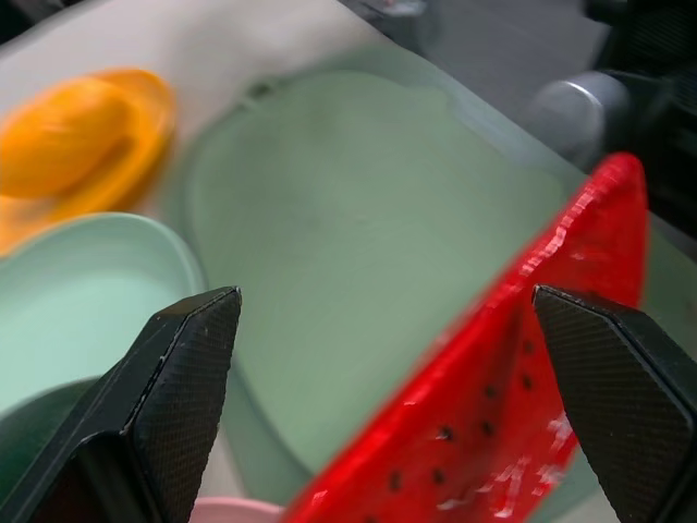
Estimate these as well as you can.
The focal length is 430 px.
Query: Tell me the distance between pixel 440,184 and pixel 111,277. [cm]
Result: 19.9
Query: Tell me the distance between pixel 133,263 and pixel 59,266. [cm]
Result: 6.0
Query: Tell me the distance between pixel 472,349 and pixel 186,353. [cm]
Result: 6.5
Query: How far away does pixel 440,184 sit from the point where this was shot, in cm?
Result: 22.6
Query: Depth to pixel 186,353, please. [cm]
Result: 7.1
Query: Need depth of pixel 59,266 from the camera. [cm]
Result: 27.0
